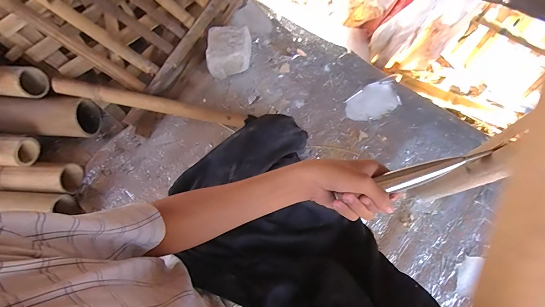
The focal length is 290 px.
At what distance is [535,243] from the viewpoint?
0.178m

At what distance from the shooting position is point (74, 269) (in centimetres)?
23.8

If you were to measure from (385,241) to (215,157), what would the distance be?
0.455 meters

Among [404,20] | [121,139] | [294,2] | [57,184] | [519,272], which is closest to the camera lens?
[519,272]

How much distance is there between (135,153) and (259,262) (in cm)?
49.0

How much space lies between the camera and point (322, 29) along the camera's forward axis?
1.524m

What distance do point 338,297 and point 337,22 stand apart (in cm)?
142.6

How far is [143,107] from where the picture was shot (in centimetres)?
79.8

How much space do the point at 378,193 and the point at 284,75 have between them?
59.4cm

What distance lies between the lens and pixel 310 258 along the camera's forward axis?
564mm

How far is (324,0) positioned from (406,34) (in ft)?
2.329

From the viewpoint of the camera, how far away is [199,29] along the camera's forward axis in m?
0.877

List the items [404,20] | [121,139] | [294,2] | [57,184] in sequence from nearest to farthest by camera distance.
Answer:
[57,184]
[121,139]
[404,20]
[294,2]

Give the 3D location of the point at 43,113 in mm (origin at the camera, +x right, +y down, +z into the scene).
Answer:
(-560, -96, 764)

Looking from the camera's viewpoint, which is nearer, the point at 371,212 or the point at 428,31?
the point at 371,212

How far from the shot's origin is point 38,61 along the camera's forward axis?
0.783m

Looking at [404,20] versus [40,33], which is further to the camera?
[404,20]

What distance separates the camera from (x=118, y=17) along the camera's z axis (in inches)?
33.18

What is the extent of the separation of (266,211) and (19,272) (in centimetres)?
27.9

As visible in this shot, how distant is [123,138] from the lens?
0.831m

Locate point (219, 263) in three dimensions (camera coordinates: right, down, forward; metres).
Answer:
(-0.096, 0.203, 0.533)

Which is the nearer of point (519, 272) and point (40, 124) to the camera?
point (519, 272)

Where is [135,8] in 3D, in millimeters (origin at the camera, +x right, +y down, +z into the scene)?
(-402, -429, 917)
